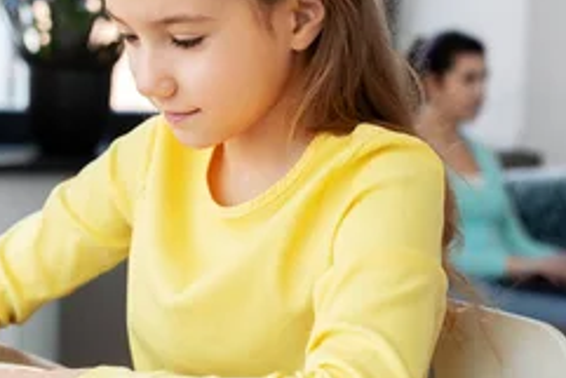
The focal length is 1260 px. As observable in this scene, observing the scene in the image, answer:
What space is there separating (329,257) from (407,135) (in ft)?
0.42

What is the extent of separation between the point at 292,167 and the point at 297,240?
0.24 feet

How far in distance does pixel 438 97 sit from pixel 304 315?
2.03m

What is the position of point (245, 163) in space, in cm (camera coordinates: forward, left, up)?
(112, 3, 2)

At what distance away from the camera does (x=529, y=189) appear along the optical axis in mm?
3276

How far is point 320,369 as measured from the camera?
2.76ft

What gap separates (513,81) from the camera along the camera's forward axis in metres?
3.84

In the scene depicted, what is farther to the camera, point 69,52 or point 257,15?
point 69,52

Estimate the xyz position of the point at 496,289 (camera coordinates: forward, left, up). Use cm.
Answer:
(284, -47, -23)

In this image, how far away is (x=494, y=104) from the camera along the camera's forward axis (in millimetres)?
3900

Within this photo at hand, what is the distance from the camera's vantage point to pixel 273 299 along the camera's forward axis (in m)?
1.03

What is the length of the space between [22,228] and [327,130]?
0.33 metres

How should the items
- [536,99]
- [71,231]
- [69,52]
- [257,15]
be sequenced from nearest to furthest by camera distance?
1. [257,15]
2. [71,231]
3. [69,52]
4. [536,99]

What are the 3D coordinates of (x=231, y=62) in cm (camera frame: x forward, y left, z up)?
(98, 4, 10)

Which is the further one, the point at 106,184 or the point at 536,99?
the point at 536,99

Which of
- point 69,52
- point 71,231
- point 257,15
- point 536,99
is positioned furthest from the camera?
point 536,99

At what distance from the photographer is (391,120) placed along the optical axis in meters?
1.11

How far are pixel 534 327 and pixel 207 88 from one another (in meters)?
0.31

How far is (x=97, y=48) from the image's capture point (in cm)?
296

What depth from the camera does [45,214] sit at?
1215 mm

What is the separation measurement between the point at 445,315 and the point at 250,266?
17 cm

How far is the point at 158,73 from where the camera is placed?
973mm
